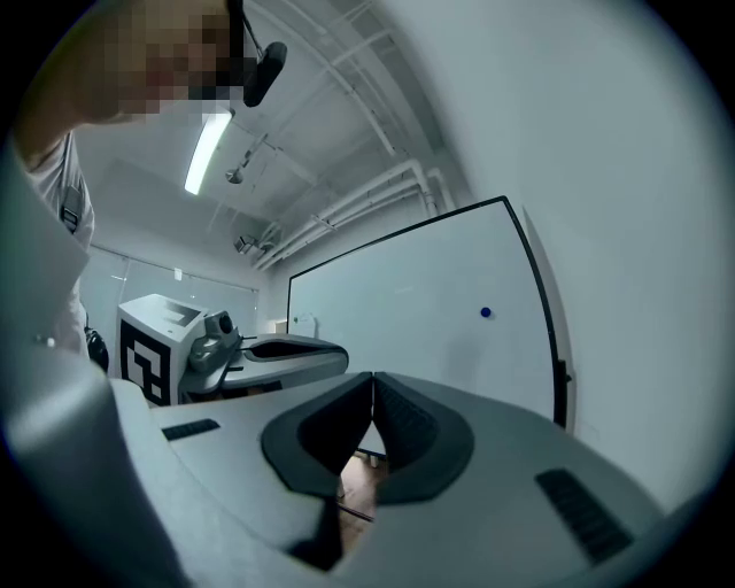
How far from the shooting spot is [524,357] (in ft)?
1.274

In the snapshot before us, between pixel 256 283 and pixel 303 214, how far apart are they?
1678 mm

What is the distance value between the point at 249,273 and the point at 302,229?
5.874 ft

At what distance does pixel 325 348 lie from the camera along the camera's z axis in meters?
0.157

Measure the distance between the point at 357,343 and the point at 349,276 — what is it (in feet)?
1.020

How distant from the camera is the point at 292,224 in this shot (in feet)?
9.548

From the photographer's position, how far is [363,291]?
2.443ft

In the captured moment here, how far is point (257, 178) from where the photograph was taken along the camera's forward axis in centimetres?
205.5

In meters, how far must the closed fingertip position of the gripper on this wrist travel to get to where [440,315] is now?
0.509

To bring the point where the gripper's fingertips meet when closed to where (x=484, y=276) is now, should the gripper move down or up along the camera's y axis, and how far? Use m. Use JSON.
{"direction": "up", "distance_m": 0.102}

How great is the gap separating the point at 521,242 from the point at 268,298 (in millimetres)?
3860

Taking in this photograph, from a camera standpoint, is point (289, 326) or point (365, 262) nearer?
point (365, 262)

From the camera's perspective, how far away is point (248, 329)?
9.385 feet

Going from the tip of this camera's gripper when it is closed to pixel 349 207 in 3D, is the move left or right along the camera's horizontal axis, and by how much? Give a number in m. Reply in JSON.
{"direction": "left", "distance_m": 0.253}

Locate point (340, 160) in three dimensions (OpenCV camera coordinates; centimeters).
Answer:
(-40.3, -176.9, 199.5)

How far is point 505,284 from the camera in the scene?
18.06 inches

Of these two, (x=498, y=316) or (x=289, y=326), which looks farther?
(x=289, y=326)

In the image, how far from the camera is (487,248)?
0.507 meters

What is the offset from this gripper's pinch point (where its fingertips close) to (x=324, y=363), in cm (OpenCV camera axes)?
(-3.1, 0.7, 2.8)

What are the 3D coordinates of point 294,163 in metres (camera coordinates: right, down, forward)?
(-0.978, -1.648, 1.835)

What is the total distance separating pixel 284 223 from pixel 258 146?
1615 millimetres

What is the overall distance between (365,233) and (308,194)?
4.025 ft

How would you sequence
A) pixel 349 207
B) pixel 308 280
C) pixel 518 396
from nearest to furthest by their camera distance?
pixel 518 396 → pixel 308 280 → pixel 349 207

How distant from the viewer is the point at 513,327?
42.3 cm

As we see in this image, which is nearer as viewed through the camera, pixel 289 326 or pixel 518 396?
pixel 518 396

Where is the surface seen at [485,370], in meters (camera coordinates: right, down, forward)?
(0.347, 0.240, 0.442)

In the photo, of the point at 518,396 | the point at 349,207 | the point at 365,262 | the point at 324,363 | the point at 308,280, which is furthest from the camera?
the point at 349,207
